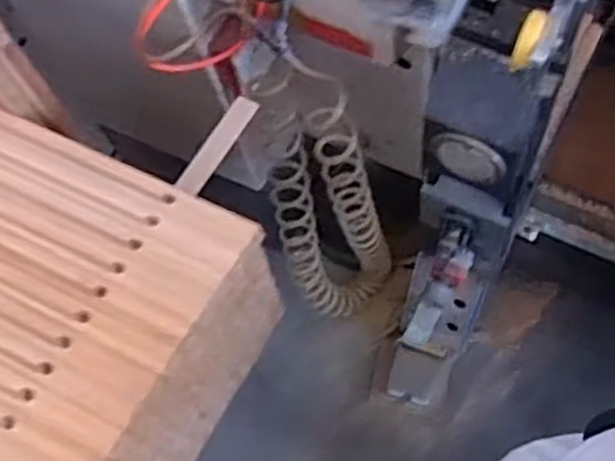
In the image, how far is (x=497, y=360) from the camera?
1.522m

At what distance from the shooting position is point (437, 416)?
1.515 m

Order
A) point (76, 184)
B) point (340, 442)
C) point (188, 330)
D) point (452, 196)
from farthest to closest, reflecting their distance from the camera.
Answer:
1. point (340, 442)
2. point (452, 196)
3. point (76, 184)
4. point (188, 330)

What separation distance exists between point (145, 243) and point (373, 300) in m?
0.930

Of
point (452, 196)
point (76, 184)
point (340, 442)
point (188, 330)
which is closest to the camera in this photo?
point (188, 330)

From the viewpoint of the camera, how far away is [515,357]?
4.992ft

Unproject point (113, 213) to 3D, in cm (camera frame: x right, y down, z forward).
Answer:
(-16.7, -1.4, 67.9)

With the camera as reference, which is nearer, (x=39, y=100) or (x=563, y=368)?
(x=39, y=100)

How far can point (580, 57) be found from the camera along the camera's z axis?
117.0 cm

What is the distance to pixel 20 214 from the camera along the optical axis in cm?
69.0

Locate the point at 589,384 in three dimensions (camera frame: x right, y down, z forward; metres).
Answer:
(0.569, 0.311, 1.510)

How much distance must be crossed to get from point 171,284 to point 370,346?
3.063 ft

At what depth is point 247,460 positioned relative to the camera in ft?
4.783

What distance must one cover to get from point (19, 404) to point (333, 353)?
0.962 m

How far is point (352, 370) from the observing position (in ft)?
4.996

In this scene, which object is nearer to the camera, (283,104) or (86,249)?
(86,249)

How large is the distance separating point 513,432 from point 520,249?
14.85 inches

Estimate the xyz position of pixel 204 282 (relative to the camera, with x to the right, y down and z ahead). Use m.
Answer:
(-0.084, 0.043, 0.641)

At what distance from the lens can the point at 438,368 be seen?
4.710ft

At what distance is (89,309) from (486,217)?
541 mm

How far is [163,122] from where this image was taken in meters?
1.307

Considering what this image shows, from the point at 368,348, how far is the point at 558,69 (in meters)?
0.911

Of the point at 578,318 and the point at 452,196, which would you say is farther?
the point at 578,318
